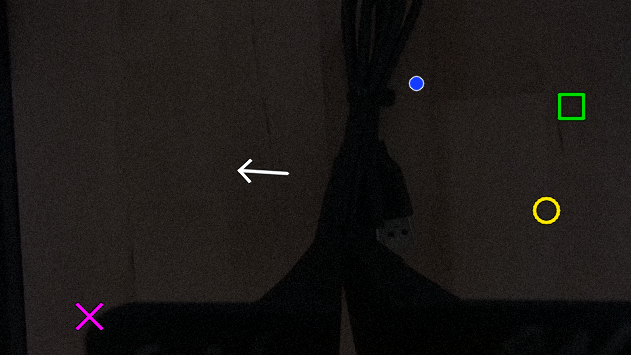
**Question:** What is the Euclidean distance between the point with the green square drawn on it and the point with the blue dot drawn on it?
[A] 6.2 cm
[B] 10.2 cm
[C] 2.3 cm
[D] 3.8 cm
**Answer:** [A] 6.2 cm

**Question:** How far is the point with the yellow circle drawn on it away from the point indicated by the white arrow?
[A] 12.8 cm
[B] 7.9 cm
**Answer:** [A] 12.8 cm

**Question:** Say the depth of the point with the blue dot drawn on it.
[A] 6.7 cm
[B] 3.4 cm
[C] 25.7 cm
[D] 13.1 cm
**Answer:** [D] 13.1 cm

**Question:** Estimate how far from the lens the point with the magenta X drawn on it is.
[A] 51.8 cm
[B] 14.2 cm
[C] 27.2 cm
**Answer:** [B] 14.2 cm

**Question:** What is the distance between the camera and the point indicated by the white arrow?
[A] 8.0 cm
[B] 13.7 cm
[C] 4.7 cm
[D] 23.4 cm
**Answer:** [B] 13.7 cm

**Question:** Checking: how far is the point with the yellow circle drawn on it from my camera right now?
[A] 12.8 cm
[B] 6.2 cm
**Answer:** [A] 12.8 cm

